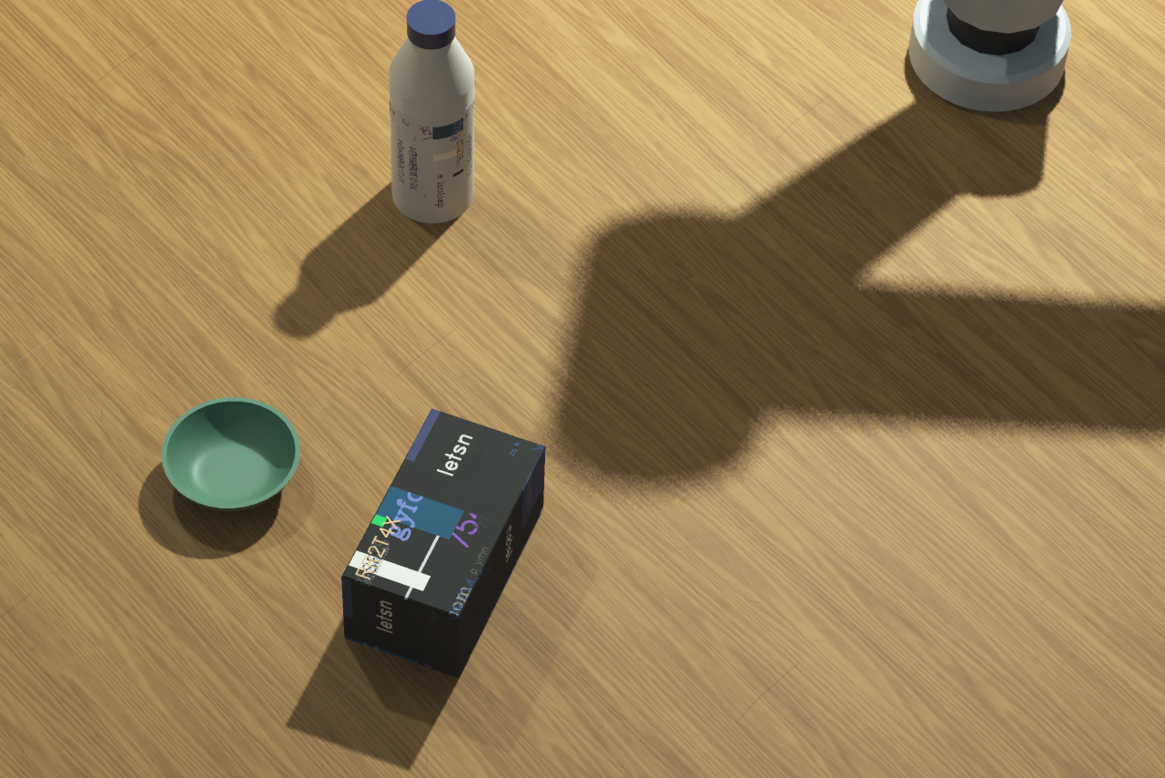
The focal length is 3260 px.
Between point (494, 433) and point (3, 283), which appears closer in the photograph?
point (494, 433)

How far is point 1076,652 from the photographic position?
6.257 feet

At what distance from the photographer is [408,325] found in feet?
6.701

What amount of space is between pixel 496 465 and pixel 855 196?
1.182ft

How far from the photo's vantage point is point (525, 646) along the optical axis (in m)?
1.898

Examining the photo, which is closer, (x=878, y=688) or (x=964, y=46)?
(x=878, y=688)

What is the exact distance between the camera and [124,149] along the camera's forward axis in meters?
2.125

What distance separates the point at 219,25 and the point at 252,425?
13.73 inches

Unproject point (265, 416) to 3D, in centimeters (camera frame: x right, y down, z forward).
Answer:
(-19.2, 1.7, 197.2)

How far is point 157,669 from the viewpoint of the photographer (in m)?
1.881

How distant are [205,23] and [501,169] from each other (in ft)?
0.781

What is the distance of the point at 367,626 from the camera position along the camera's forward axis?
73.91 inches

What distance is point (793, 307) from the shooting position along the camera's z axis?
6.761 feet

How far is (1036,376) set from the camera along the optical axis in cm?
203.2

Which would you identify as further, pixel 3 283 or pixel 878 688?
pixel 3 283

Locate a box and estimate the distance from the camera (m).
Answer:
[443, 543], 1.863 m

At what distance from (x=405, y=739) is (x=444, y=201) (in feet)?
1.277

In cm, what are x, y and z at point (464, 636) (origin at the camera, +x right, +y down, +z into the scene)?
(-6.7, 14.1, 186.1)
